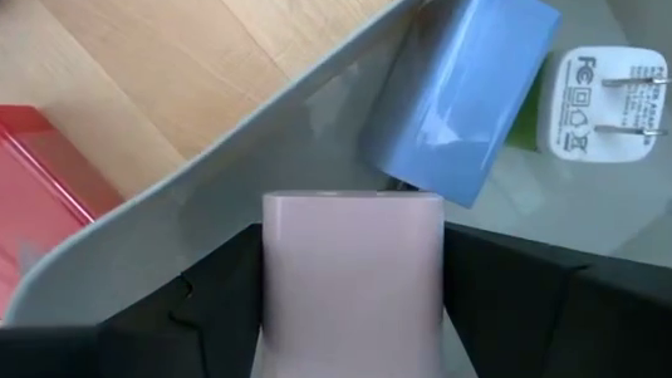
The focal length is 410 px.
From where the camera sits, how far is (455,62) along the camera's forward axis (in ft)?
0.341

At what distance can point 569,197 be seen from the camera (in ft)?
0.542

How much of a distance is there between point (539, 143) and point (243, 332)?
9.1 centimetres

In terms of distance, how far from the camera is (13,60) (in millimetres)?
130

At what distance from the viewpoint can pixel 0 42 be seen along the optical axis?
0.423 ft

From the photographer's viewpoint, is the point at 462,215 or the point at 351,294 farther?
the point at 462,215

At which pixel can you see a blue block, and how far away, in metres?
(457,79), 0.105 metres

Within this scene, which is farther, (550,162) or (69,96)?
(550,162)

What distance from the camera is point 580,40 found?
0.510 ft

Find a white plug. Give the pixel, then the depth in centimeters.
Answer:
[606, 103], 10.8 centimeters

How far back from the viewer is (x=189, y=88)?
14.0 cm

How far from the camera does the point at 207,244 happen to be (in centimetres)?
13.5

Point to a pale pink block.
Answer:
(353, 288)

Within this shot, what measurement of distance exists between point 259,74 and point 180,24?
0.032 m

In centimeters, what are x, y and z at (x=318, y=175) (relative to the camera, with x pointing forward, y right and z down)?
(15.1, -0.7, -0.5)

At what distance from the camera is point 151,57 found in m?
0.136

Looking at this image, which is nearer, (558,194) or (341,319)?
(341,319)

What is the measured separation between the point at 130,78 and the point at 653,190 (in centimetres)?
20.5

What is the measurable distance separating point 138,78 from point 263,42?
0.045m

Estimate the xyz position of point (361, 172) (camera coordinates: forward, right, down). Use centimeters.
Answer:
(15.4, 0.9, -0.6)
